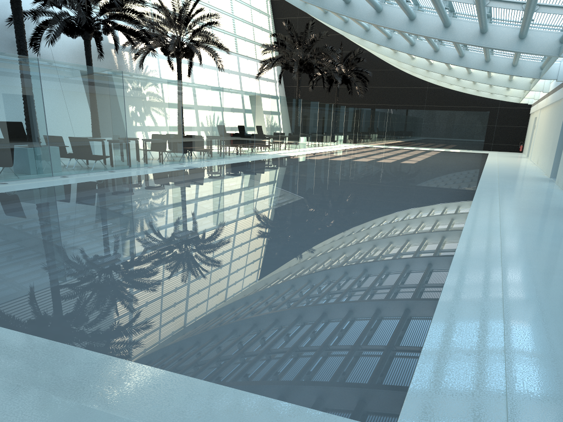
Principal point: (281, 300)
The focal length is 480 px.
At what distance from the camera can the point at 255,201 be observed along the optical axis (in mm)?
9720

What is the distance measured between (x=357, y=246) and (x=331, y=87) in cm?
3437

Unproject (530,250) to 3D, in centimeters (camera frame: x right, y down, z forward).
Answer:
(332, -66, 638)

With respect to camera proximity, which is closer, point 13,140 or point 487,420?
point 487,420

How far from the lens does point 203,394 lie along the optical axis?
9.29 feet

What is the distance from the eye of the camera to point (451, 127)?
34571 millimetres

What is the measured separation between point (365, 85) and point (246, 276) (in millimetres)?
36741

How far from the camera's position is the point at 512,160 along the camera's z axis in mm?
25612

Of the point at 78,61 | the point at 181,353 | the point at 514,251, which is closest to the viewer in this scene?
the point at 181,353

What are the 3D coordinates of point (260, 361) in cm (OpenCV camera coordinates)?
(-14, 42, 327)

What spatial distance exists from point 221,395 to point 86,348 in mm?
1162

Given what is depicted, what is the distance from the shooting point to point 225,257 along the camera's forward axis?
5697mm

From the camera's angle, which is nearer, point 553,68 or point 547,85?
point 553,68

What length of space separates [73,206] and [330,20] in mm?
15710

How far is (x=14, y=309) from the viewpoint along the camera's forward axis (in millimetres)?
3974

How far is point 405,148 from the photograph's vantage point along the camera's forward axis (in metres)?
35.4

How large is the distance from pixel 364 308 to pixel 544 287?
204 cm

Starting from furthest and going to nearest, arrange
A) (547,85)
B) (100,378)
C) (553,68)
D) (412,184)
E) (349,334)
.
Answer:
(547,85), (553,68), (412,184), (349,334), (100,378)

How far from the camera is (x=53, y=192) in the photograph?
9829 millimetres

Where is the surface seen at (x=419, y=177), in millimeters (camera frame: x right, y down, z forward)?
(4478, -4000, 15586)

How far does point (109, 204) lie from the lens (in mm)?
8803

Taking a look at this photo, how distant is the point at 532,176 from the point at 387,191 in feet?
27.0

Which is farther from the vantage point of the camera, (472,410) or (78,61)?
(78,61)
